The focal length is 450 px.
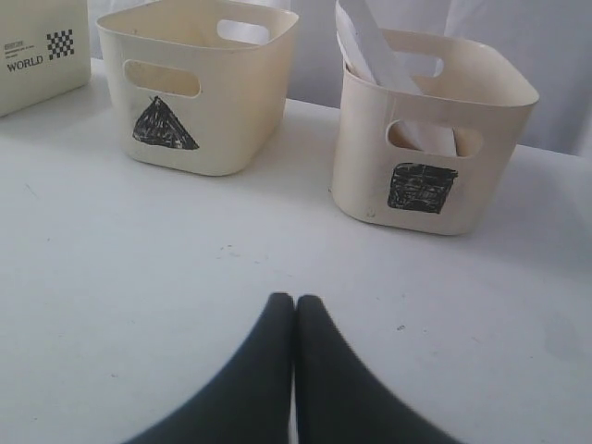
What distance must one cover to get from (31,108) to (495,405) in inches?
26.31

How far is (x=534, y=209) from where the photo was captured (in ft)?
1.72

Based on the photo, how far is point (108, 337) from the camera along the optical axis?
0.33 meters

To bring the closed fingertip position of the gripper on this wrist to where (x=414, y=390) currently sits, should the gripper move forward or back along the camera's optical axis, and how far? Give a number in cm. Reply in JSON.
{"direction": "forward", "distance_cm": 19.1}

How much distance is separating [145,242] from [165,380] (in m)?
0.15

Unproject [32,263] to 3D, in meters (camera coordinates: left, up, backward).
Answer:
(0.222, -0.052, -0.390)

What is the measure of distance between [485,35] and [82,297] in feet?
2.05

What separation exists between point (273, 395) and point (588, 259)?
48.1 cm

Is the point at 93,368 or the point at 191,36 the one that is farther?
the point at 191,36

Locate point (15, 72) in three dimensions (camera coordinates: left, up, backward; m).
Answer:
(0.361, 0.167, -0.595)

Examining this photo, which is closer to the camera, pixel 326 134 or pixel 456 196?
pixel 456 196

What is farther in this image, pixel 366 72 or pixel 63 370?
pixel 366 72

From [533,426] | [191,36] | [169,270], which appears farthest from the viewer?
[191,36]

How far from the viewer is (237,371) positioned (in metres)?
0.08

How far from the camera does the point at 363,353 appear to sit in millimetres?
334

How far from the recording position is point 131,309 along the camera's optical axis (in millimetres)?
354

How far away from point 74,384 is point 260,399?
0.28 metres

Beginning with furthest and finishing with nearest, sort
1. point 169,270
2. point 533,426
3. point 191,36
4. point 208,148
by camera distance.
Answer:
point 191,36
point 208,148
point 169,270
point 533,426

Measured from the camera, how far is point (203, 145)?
50.2cm

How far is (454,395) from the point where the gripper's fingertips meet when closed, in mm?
240

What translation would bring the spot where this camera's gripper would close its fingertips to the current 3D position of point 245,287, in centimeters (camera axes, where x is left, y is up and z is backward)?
(4.1, -4.0, -26.3)

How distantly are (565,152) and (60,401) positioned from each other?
0.74m

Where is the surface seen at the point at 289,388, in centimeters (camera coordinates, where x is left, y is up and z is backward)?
(0.1, -3.6, -8.8)

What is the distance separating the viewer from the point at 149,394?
295mm

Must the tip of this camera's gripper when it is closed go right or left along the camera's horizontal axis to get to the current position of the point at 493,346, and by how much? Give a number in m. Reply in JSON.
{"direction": "right", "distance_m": 0.151}

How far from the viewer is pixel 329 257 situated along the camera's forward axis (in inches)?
16.70

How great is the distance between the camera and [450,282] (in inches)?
16.03
